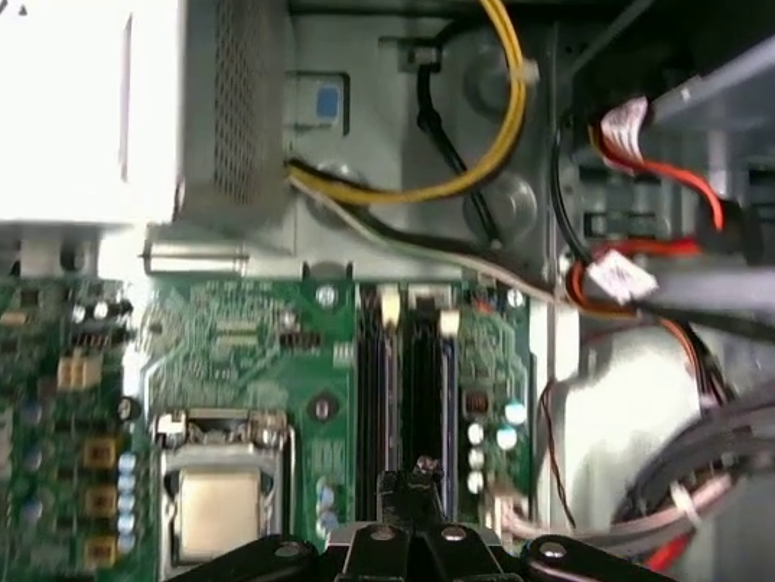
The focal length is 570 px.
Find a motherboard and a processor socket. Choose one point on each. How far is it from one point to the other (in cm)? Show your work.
Motherboard: at (116, 432), depth ~ 21.6 cm
Processor socket: at (227, 464), depth ~ 21.3 cm
Difference in the image plane ~ 4.5 cm
Depth difference = 21.6 - 21.3 = 0.3 cm
Straight-line distance = sqrt(difference in the image plane**2 + depth difference**2) = sqrt(4.5**2 + 0.3**2) = 4.5 cm
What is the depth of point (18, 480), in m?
0.22
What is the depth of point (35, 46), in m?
0.08
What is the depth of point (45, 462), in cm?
21.6
